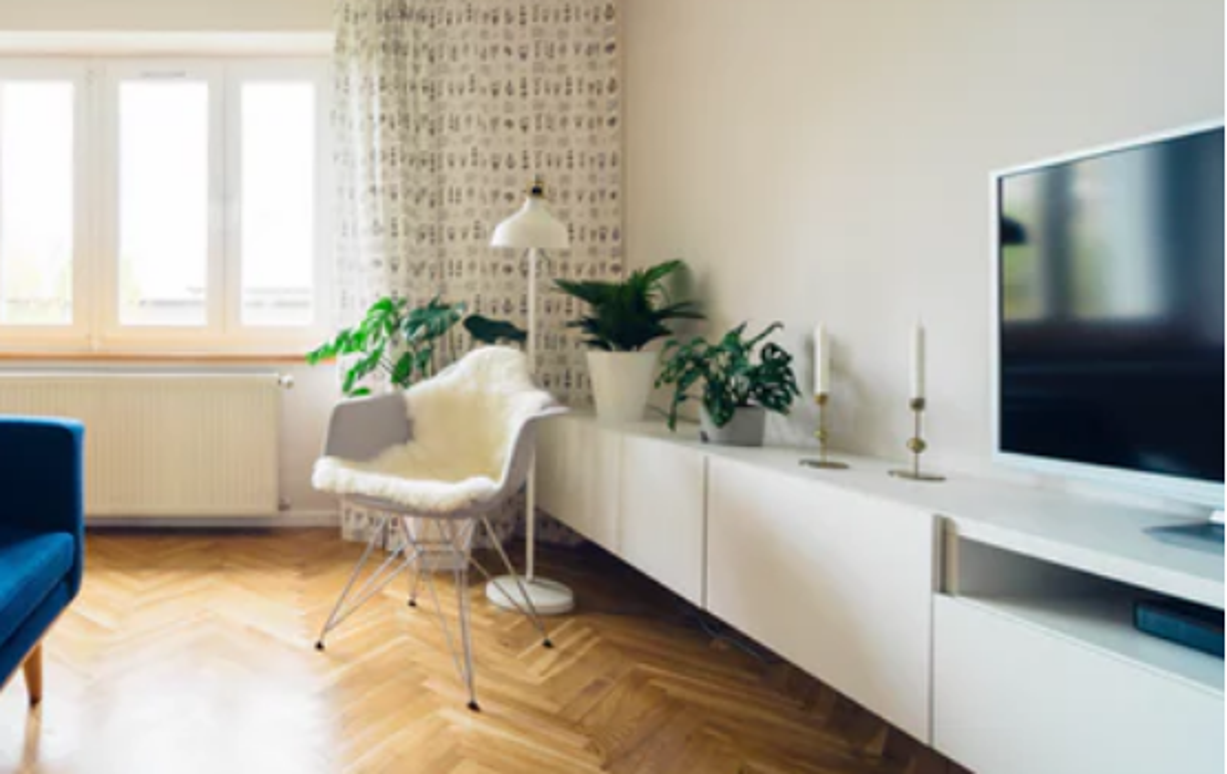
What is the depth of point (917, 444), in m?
1.569
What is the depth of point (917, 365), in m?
1.562
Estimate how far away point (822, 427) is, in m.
1.774
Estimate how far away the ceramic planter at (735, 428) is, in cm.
207.4
